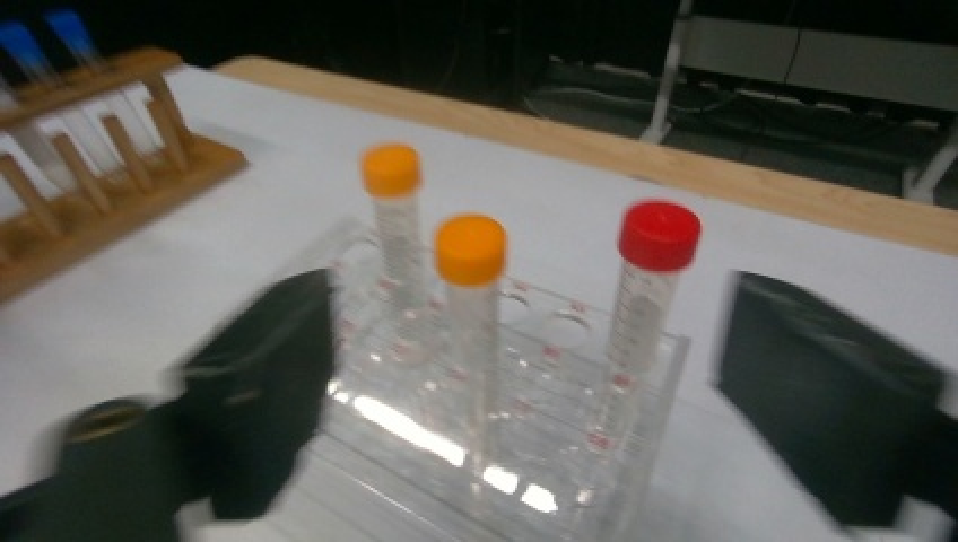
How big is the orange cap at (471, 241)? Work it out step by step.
Actual size ≈ 2.1 cm
Opposite edges: (471, 215), (471, 285)
Apparent size = 285 - 215 = 70 px
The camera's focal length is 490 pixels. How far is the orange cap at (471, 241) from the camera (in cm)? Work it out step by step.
Distance = focal length * actual size / apparent size = 490 * 2.1 / 70 = 14.7 cm
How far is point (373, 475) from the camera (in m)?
0.21
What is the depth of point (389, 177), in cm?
16.5
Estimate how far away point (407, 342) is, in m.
0.18
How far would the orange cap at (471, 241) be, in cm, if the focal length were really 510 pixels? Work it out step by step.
Distance = focal length * actual size / apparent size = 510 * 2.1 / 70 = 15.3 cm
